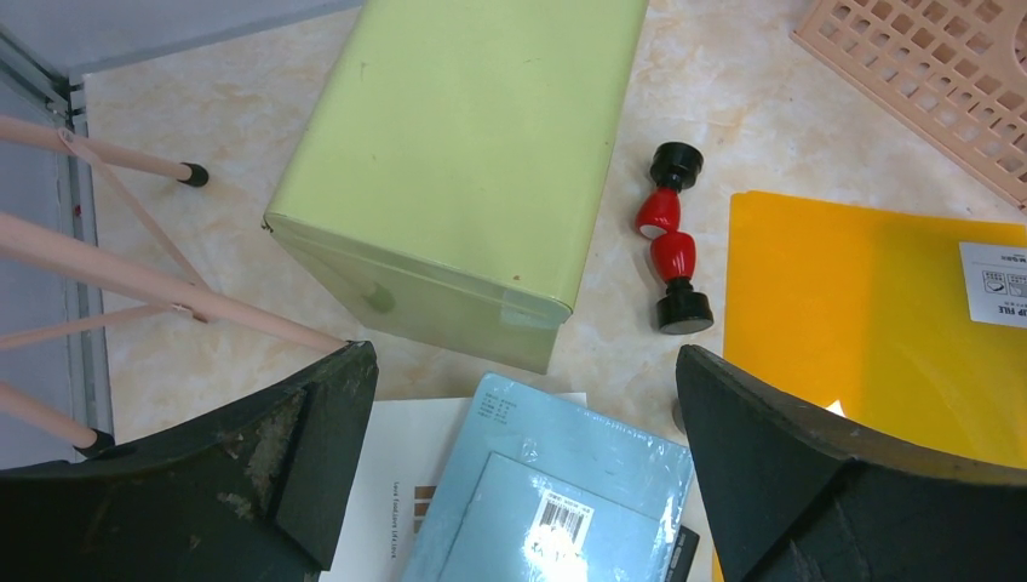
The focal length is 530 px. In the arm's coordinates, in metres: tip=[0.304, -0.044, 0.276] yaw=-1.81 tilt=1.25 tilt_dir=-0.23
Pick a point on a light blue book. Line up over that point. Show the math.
Light blue book: pixel (557, 503)
Going straight down, the gripper lands at: (526, 439)
Gap right in the image: about 0.020 m
Gap up in the image: about -0.038 m
Image right, in the arm's axes = (cos(yaw), sin(yaw)) = (cos(-1.81), sin(-1.81)) = (-0.237, -0.972)
Image up, in the arm's axes = (-sin(yaw), cos(yaw)) = (0.972, -0.237)
Move = gap right * image right + gap up * image up = 0.020 * (-0.237, -0.972) + (-0.038) * (0.972, -0.237) = (-0.042, -0.010) m
Goal = tip + move = (0.304, -0.044) + (-0.042, -0.010) = (0.262, -0.054) m
Distance to move = sqrt((-0.042)^2 + (-0.010)^2) = 0.043 m
Lined up before the move (within 0.02 m)? 0.043 >= 0.02, so no
